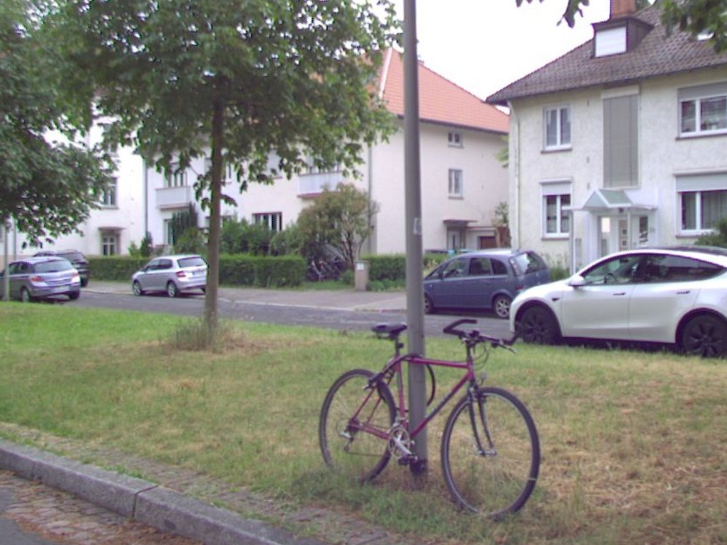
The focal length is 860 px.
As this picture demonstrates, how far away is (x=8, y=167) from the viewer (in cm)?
2039

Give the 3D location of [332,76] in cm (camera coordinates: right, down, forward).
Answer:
(-41, -257, 1158)

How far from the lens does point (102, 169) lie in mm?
20217

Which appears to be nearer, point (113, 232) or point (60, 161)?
point (60, 161)

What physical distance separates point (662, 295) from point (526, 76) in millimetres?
19254

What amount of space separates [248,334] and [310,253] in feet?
84.2

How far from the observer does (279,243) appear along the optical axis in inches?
1478

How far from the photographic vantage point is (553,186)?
1161 inches

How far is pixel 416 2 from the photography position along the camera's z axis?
5.22 meters

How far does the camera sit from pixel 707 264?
39.1 feet

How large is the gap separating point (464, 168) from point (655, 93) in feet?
45.4

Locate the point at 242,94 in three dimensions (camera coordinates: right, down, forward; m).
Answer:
(-1.92, -2.75, 13.77)

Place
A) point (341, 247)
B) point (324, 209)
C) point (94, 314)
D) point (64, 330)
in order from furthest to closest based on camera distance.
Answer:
1. point (341, 247)
2. point (324, 209)
3. point (94, 314)
4. point (64, 330)

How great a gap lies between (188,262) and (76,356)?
22.0 meters

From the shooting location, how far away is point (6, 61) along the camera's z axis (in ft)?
60.6

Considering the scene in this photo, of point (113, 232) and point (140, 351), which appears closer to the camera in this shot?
point (140, 351)

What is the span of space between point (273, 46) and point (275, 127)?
2159 millimetres

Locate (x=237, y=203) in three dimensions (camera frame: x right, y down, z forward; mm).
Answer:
(-6131, -3340, 42931)

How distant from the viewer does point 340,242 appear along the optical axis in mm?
35132

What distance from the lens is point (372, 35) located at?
11.6 metres

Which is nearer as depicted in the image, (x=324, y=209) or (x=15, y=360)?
(x=15, y=360)

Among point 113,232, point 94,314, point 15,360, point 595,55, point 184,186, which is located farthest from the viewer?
point 113,232

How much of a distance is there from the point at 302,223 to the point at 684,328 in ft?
77.1
